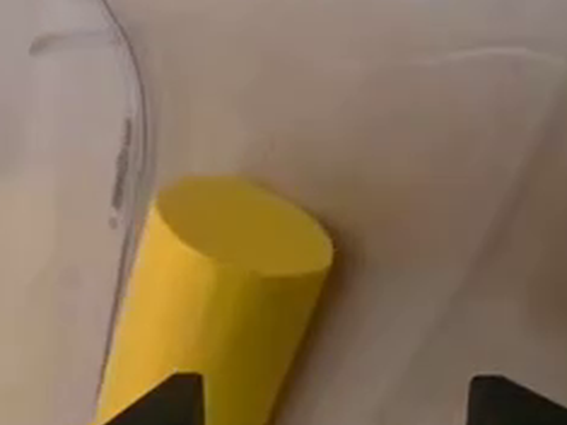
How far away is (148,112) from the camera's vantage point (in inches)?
5.53

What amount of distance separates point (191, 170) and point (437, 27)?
0.049 m

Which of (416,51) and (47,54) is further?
(47,54)

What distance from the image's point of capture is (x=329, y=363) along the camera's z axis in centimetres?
13.7

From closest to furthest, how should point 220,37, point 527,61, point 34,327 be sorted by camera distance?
point 527,61
point 220,37
point 34,327

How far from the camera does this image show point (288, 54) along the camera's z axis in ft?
0.413

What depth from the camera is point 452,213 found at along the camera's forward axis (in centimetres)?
12.0

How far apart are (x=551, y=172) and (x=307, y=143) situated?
0.038 m

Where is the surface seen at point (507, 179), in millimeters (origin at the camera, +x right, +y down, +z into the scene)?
(33, -5, 115)

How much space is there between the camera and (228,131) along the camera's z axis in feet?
0.439

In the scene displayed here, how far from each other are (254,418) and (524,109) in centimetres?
6.4

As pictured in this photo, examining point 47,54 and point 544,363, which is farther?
point 47,54

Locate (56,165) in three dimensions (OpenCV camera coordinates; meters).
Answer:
(-0.044, -0.009, 0.153)

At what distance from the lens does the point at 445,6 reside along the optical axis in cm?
11.3

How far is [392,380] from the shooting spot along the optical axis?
132mm

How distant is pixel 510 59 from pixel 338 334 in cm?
5.3

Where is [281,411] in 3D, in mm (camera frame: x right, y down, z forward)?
(0, 37, 144)

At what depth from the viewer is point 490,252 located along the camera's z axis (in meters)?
0.119

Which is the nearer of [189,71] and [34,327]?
[189,71]

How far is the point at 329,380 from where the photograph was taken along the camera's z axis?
0.137 m

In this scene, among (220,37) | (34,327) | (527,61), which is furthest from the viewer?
(34,327)

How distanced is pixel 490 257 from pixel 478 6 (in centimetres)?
3.6
